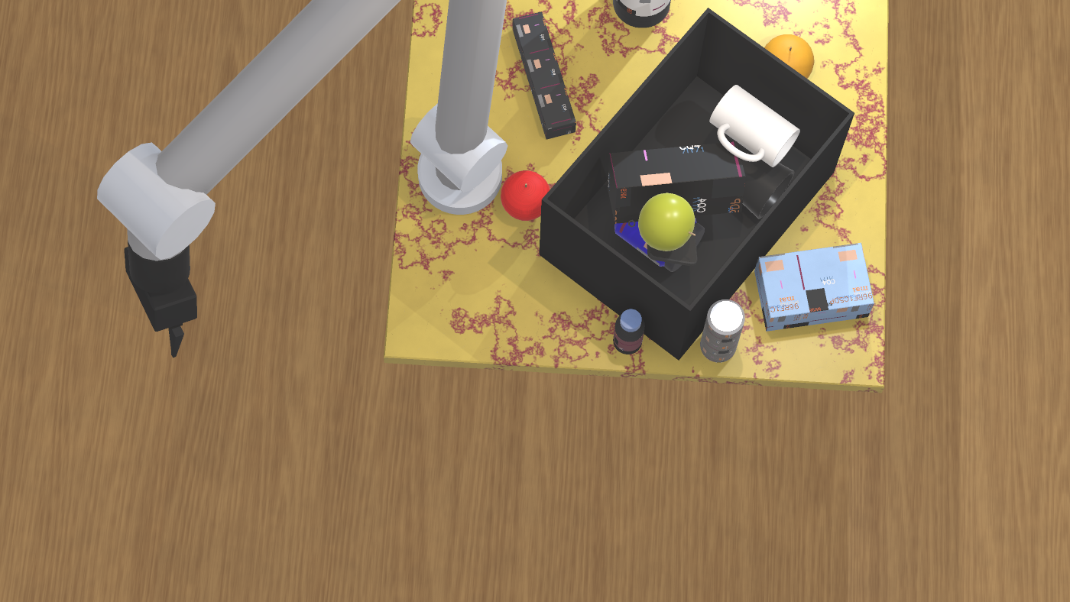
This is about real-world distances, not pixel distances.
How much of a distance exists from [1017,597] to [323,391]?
1.299 metres

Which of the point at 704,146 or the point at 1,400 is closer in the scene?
the point at 704,146

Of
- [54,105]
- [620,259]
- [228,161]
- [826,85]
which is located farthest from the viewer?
[54,105]

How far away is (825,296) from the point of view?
342.0cm

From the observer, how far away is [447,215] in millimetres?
3520

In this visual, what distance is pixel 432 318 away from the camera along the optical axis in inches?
136.45

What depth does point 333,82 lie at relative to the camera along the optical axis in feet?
14.889

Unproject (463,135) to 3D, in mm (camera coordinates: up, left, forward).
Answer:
(231, 100, 3322)

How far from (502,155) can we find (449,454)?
0.994 meters

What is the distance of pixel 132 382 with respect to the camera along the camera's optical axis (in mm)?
4335

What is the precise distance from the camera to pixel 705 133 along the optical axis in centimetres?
356.6

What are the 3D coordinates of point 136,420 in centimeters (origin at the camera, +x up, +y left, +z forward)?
(-21.7, 72.3, 431.1)

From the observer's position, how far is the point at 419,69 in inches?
141.64

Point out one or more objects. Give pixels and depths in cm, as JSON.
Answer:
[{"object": "mug", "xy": [753, 127], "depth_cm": 338.5}]

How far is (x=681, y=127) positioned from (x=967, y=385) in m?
1.058

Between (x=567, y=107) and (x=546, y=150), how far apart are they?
0.073 m

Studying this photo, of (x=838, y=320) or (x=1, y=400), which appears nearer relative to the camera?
(x=838, y=320)

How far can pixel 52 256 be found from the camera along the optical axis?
173.76 inches
